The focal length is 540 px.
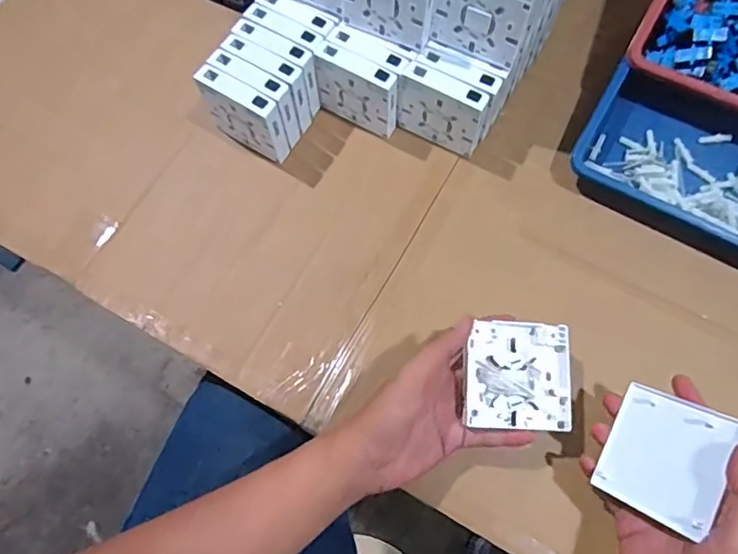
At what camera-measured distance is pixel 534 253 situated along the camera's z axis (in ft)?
1.81

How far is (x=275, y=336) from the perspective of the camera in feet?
1.72

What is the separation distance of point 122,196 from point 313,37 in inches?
10.32

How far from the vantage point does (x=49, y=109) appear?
62.8 centimetres

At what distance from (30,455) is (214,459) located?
0.96m

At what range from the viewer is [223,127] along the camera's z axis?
1.933 ft

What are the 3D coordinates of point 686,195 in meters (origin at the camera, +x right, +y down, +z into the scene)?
(0.320, -0.083, 0.534)

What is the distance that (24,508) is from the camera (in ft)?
3.92

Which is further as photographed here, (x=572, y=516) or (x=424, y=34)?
(x=424, y=34)

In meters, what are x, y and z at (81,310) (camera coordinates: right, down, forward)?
(-0.660, 0.077, 1.283)

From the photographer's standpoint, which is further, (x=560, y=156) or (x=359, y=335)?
(x=560, y=156)

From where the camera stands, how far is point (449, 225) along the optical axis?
55.6 cm

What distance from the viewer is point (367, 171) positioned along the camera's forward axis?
1.883ft

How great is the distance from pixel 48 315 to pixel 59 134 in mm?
800

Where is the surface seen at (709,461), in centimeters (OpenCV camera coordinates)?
(23.3, 12.6, 36.9)

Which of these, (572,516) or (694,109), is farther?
(694,109)

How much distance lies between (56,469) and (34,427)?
10.8 centimetres

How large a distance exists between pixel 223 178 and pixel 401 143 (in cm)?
19.5

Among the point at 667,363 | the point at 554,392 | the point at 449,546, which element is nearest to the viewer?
the point at 554,392

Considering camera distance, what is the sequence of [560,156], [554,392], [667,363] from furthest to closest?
[560,156] → [667,363] → [554,392]

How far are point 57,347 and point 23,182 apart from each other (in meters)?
0.79

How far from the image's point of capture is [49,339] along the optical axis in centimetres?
126.9

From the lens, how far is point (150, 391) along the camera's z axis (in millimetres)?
1270
